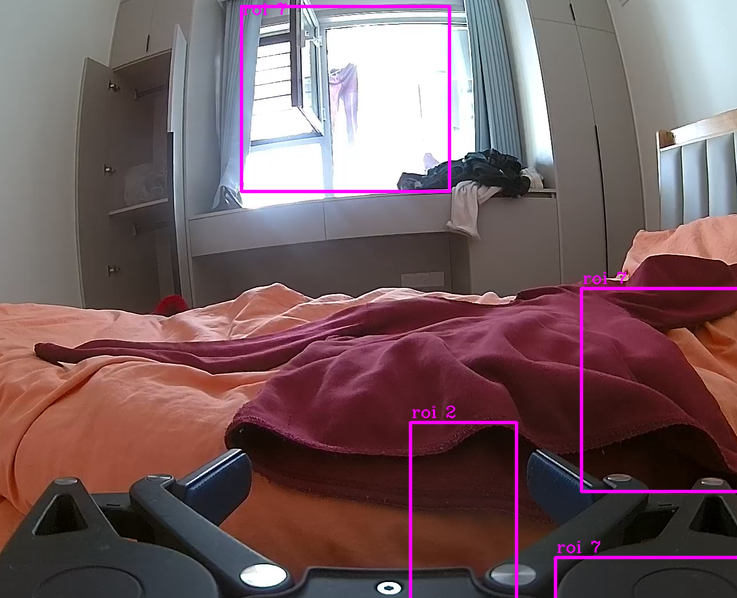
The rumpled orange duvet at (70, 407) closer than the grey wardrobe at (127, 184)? yes
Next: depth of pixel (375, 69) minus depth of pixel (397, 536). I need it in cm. approx. 256cm
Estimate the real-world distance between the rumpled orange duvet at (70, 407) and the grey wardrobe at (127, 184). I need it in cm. approx. 229cm
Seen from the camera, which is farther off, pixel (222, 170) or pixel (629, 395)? pixel (222, 170)
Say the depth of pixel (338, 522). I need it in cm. approx. 22cm
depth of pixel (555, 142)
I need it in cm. approx. 195cm
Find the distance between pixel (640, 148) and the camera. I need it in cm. approx. 190cm
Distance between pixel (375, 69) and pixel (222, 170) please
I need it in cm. approx. 133cm
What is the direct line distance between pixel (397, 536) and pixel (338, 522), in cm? approx. 3cm
